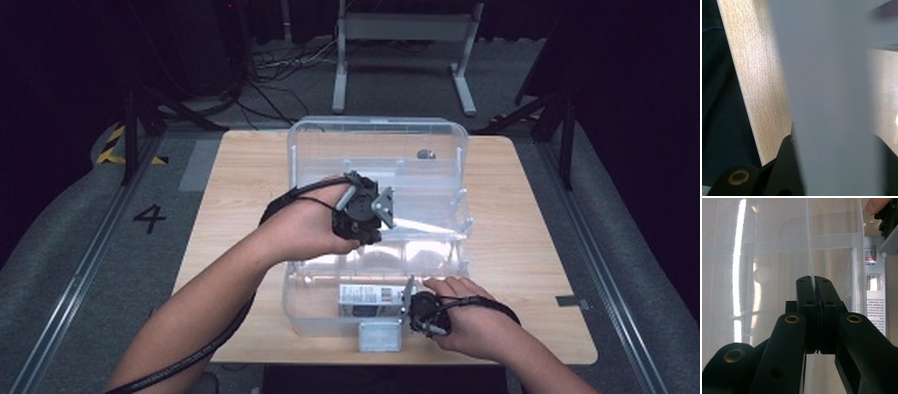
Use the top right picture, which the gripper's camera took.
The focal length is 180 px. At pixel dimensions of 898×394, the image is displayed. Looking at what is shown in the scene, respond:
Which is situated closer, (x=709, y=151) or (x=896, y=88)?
(x=896, y=88)

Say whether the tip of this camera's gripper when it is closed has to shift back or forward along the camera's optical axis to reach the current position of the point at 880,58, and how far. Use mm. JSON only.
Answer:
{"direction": "back", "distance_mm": 19}

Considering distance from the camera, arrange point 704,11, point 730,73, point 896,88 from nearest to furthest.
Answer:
point 896,88, point 704,11, point 730,73

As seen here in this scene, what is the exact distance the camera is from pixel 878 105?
0.117 meters

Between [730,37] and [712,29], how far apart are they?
0.076m

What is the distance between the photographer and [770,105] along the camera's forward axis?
12.0 cm

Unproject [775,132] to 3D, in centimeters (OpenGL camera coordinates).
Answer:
(-1.7, -2.5, -12.7)

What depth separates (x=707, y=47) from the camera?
6.77 inches

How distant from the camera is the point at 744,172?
0.058 metres

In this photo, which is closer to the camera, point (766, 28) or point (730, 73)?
point (766, 28)

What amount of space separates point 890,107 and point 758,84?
89 millimetres

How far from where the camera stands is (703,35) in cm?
16.9

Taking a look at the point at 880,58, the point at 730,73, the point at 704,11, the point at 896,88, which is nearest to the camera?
the point at 880,58

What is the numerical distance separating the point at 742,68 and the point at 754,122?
0.037 m

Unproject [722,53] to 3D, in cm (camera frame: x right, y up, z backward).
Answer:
(-7.6, 4.4, -17.6)

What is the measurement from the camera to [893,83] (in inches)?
4.43

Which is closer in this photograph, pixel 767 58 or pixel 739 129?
pixel 767 58

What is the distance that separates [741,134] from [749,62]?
0.376ft

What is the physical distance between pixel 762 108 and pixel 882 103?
0.263ft

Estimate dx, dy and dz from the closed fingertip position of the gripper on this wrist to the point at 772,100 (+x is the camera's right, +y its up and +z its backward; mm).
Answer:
(-31, 5, -7)

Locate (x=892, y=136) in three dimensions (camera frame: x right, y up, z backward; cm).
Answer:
(6.6, -2.8, -12.4)

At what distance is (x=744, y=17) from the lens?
4.10 inches

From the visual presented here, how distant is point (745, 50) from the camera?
0.110m

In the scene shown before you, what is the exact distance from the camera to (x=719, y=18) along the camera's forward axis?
0.163m

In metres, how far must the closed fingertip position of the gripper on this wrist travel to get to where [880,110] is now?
0.042

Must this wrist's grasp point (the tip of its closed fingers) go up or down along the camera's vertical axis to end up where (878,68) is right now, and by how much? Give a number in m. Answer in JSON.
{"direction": "up", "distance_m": 0.024}
